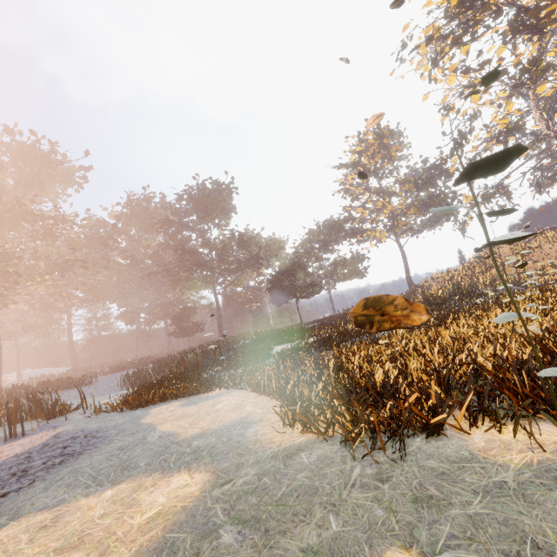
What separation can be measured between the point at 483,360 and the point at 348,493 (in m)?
3.77

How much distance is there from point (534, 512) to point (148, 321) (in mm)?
71814

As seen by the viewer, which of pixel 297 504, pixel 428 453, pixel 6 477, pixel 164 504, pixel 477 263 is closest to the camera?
pixel 297 504

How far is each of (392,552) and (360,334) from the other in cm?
1141

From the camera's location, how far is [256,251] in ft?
172

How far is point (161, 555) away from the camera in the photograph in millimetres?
2160

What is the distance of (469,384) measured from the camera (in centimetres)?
323

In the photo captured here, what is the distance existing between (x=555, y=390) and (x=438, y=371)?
142 centimetres

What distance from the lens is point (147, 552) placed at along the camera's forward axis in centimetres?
224

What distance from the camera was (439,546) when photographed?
1.68 m

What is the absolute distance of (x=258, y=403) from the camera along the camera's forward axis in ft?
19.0

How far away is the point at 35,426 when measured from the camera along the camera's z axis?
9672 millimetres

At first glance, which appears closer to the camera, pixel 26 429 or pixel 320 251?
pixel 26 429

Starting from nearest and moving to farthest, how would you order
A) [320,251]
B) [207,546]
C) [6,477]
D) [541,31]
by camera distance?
[207,546] < [6,477] < [541,31] < [320,251]

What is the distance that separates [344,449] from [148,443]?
3693mm

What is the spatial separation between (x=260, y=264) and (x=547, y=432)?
134 feet

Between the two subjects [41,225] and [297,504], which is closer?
[297,504]

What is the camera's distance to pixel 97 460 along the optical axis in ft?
15.3

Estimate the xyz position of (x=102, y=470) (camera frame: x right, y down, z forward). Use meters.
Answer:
(-2.65, 2.89, 4.20)

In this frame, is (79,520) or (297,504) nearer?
(297,504)

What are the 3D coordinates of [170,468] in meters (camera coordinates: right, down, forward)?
(-1.43, 2.51, 3.67)

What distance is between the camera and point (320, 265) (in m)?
59.5

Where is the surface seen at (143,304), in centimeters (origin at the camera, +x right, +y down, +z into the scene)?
(-2834, 538, 5831)
